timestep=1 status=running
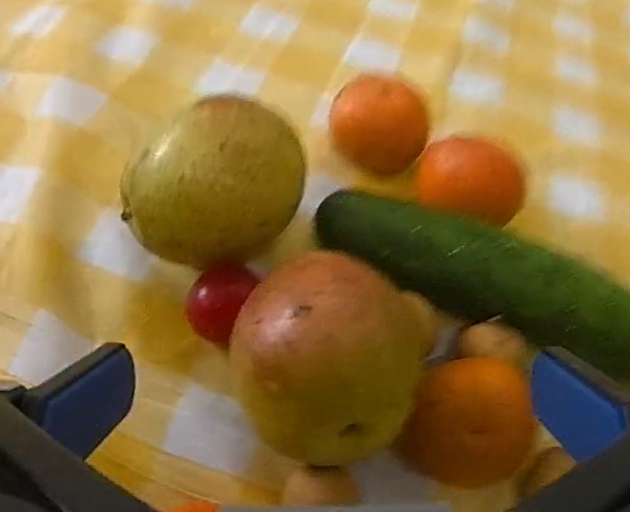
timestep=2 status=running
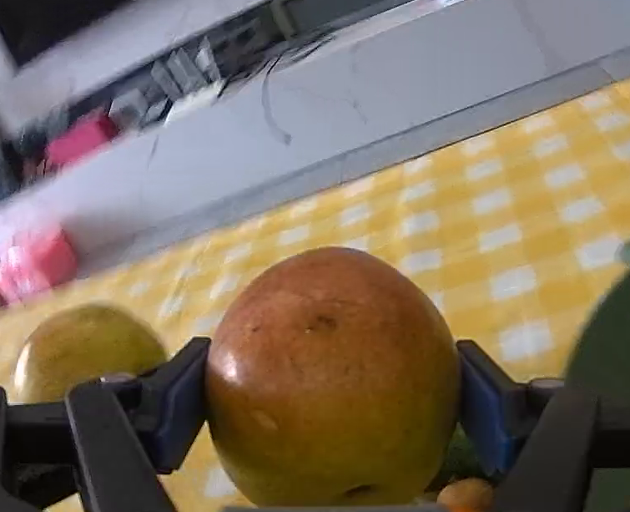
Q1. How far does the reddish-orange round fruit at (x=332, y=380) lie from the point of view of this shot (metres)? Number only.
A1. 0.105

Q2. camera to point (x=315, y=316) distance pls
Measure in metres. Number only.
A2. 0.110

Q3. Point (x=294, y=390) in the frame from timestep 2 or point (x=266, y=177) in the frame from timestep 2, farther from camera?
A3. point (x=266, y=177) in the frame from timestep 2

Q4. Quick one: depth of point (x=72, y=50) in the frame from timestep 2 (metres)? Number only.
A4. 1.982

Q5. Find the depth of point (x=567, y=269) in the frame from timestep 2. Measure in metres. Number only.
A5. 0.372

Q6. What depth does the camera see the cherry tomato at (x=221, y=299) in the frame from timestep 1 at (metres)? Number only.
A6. 0.215

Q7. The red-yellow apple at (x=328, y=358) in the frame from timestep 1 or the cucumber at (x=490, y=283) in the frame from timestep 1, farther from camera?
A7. cucumber

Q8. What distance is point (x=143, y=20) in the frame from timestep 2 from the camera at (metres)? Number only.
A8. 1.898

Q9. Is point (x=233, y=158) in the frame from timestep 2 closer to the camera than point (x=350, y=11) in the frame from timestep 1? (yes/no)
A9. no

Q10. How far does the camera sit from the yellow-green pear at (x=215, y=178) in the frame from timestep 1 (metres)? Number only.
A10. 0.202

